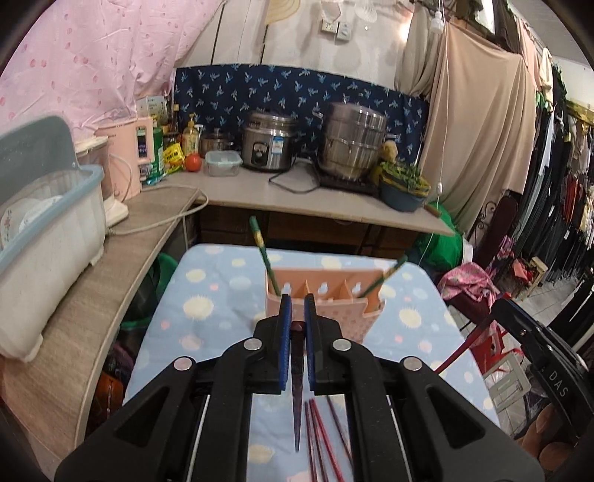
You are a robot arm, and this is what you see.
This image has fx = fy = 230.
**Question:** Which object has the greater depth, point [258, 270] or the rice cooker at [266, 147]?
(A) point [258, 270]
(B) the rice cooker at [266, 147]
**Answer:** B

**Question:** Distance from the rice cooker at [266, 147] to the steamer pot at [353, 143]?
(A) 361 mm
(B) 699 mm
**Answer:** A

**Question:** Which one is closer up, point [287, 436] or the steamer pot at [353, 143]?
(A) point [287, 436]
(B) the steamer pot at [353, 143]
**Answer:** A

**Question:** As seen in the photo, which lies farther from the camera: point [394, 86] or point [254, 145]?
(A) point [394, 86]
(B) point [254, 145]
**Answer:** A

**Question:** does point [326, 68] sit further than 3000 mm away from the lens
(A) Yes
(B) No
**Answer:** B

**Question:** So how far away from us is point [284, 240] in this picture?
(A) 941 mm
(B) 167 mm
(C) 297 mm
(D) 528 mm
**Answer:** A

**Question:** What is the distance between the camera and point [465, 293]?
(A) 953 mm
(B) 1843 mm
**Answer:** A

